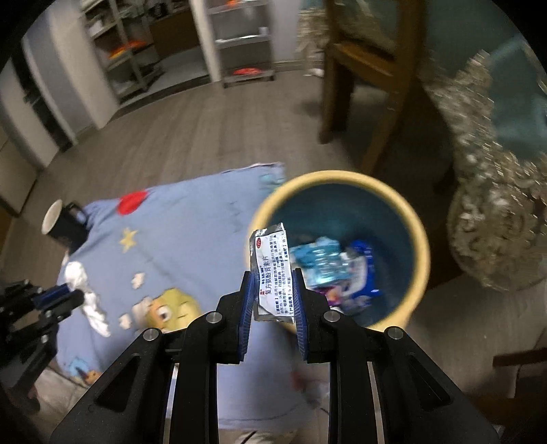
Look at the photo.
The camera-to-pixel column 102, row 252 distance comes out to 0.330 metres.
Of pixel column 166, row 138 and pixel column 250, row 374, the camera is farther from pixel column 166, row 138.
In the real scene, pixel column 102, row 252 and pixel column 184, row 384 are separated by 0.440 metres, point to point.
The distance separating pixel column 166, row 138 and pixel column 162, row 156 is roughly 0.153 metres.
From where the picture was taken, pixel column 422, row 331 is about 0.399 metres away.
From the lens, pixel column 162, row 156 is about 0.824 metres away.
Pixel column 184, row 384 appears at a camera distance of 0.045 metres.
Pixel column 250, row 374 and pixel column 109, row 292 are 0.294 metres apart.
